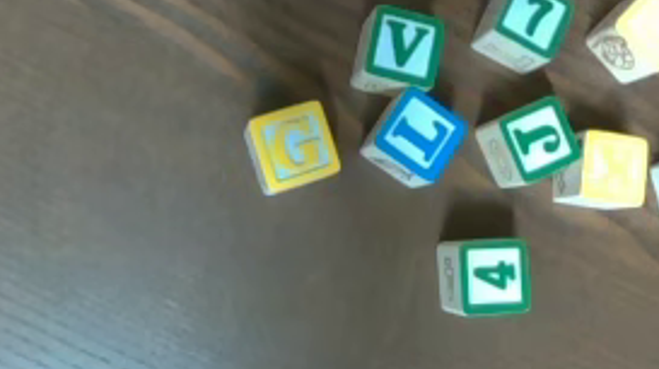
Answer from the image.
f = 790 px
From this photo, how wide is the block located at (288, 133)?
About 3 cm across.
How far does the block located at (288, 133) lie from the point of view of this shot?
Depth: 31 cm.
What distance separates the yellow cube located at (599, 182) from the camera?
Around 34 cm.
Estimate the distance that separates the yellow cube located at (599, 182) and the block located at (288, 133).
My estimate is 14 cm.
